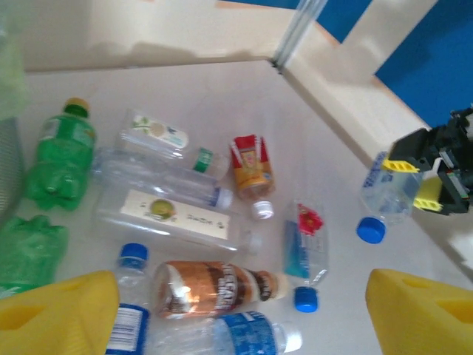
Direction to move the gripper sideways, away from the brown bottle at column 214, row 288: right.
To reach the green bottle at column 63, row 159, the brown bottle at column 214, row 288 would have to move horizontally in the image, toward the left.
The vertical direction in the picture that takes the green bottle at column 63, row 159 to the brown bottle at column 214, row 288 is down.
